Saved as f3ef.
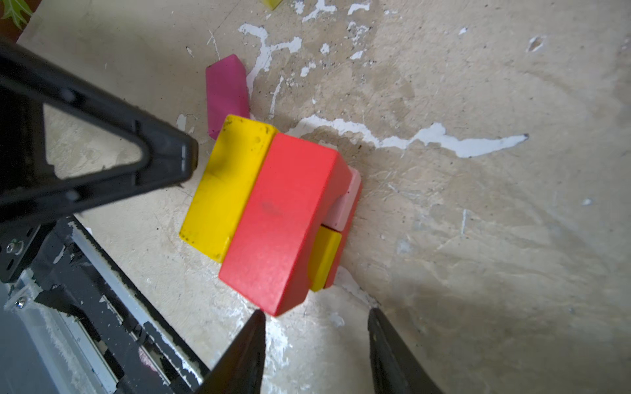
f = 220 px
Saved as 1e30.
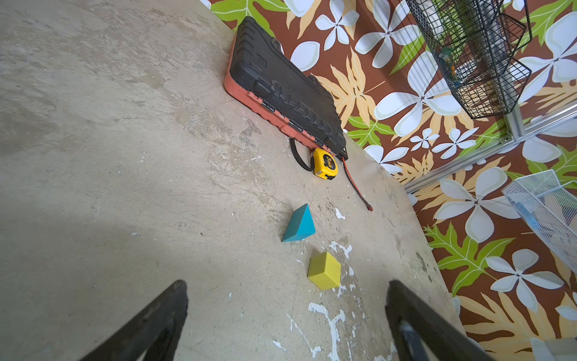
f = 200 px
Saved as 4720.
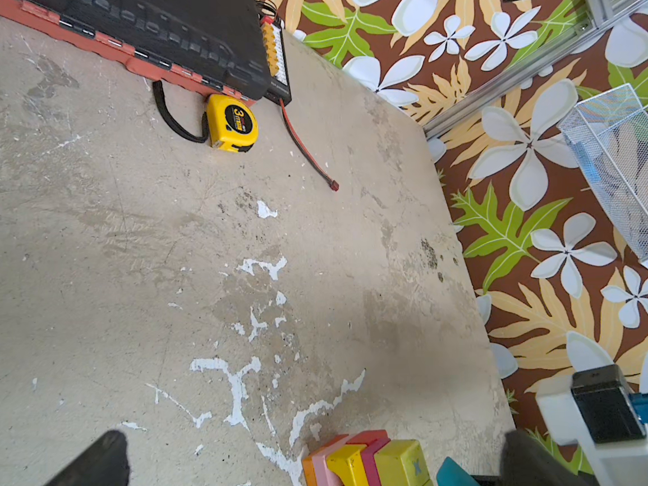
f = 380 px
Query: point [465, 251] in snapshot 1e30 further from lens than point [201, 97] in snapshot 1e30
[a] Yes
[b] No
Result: [a] Yes
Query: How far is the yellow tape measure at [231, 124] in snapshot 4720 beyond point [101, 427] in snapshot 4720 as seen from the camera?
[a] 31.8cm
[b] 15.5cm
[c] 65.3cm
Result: [b] 15.5cm
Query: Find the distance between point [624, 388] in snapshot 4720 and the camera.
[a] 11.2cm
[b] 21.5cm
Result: [b] 21.5cm
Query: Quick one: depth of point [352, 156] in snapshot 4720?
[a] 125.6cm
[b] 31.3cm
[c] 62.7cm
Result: [c] 62.7cm
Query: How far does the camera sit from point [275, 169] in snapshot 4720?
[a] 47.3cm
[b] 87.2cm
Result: [a] 47.3cm
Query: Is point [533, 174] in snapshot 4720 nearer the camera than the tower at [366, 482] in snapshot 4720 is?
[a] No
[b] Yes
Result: [a] No
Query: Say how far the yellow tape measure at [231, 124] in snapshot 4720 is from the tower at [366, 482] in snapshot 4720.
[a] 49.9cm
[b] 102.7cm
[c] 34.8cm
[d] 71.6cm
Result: [c] 34.8cm
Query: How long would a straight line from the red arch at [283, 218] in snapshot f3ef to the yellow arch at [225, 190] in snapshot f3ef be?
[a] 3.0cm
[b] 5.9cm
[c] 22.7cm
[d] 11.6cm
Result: [a] 3.0cm
